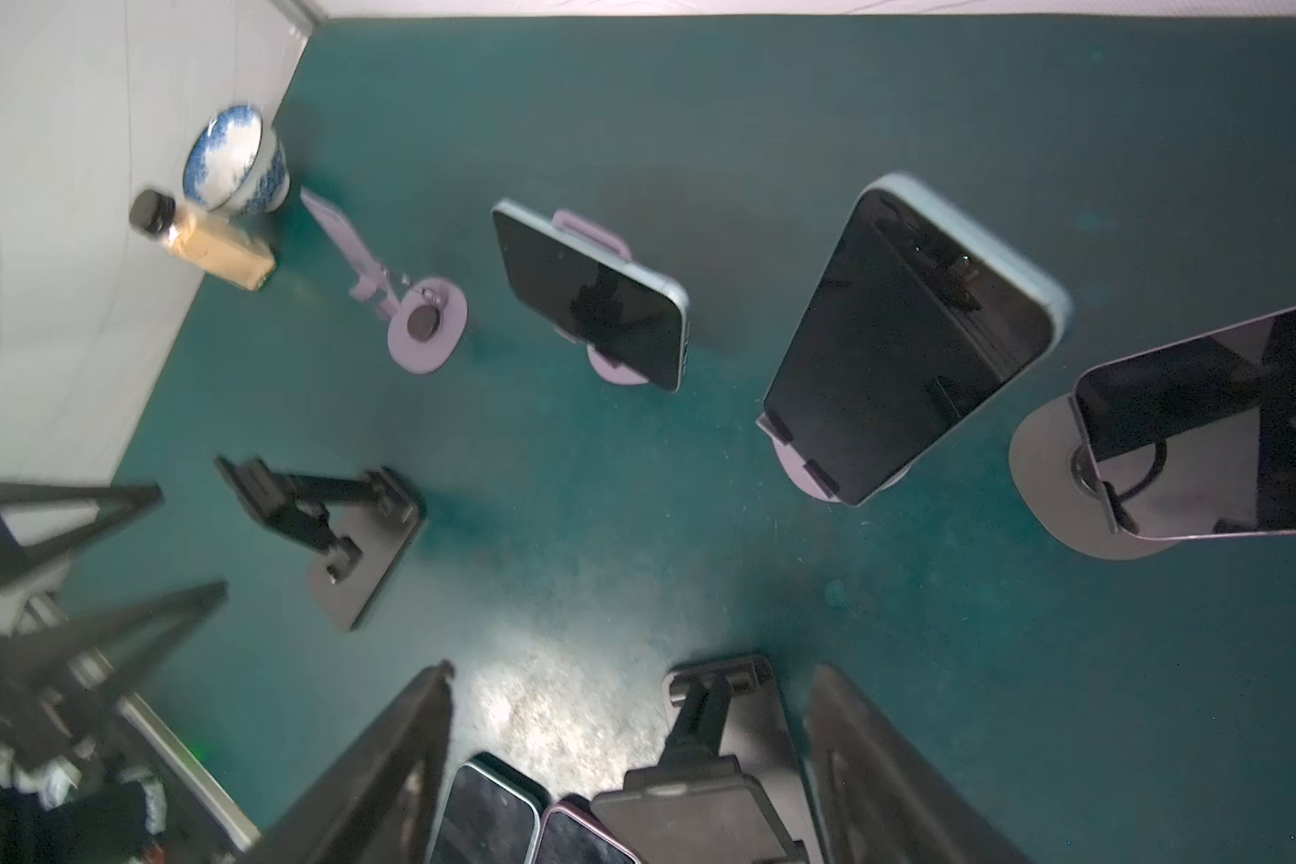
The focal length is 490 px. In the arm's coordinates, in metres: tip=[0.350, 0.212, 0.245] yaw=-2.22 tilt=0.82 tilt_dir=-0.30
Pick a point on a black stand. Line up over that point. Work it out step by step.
Black stand: pixel (285, 502)
Going straight down, the gripper lands at: (750, 609)
Error right in the picture ≈ -0.271 m
Error up in the picture ≈ 0.061 m
Picture right, in the arm's axes = (cos(yaw), sin(yaw)) = (cos(-2.22), sin(-2.22)) = (-0.605, -0.797)
Picture up, in the arm's axes = (-sin(yaw), cos(yaw)) = (0.797, -0.605)
Move = error right × picture right + error up × picture up = -0.271 × (-0.605, -0.797) + 0.061 × (0.797, -0.605) = (0.213, 0.179) m
New position = tip + move = (0.350, 0.212) + (0.213, 0.179) = (0.563, 0.391) m
Distance to move = √(0.213² + 0.179²) = 0.278 m
Lined up before the move (within 0.02 m)? 0.278 ≥ 0.02, so no
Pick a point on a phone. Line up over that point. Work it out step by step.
Phone: pixel (607, 301)
Going straight down, the gripper lands at: (750, 609)
Error right in the picture ≈ -0.059 m
Error up in the picture ≈ 0.162 m
Picture right, in the arm's axes = (cos(yaw), sin(yaw)) = (cos(-2.22), sin(-2.22)) = (-0.605, -0.797)
Picture up, in the arm's axes = (-sin(yaw), cos(yaw)) = (0.797, -0.605)
Move = error right × picture right + error up × picture up = -0.059 × (-0.605, -0.797) + 0.162 × (0.797, -0.605) = (0.165, -0.051) m
New position = tip + move = (0.350, 0.212) + (0.165, -0.051) = (0.515, 0.161) m
Distance to move = √(0.165² + (-0.051)²) = 0.173 m
Lined up before the move (within 0.02 m)? 0.173 ≥ 0.02, so no
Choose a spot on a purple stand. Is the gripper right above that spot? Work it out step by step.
Purple stand: pixel (573, 223)
Going straight down, the gripper lands at: (750, 609)
Error right in the picture ≈ -0.070 m
Error up in the picture ≈ 0.196 m
Picture right, in the arm's axes = (cos(yaw), sin(yaw)) = (cos(-2.22), sin(-2.22)) = (-0.605, -0.797)
Picture up, in the arm's axes = (-sin(yaw), cos(yaw)) = (0.797, -0.605)
Move = error right × picture right + error up × picture up = -0.070 × (-0.605, -0.797) + 0.196 × (0.797, -0.605) = (0.199, -0.063) m
New position = tip + move = (0.350, 0.212) + (0.199, -0.063) = (0.549, 0.149) m
Distance to move = √(0.199² + (-0.063)²) = 0.209 m
Lined up (within 0.02 m)? 0.209 ≥ 0.02, so no
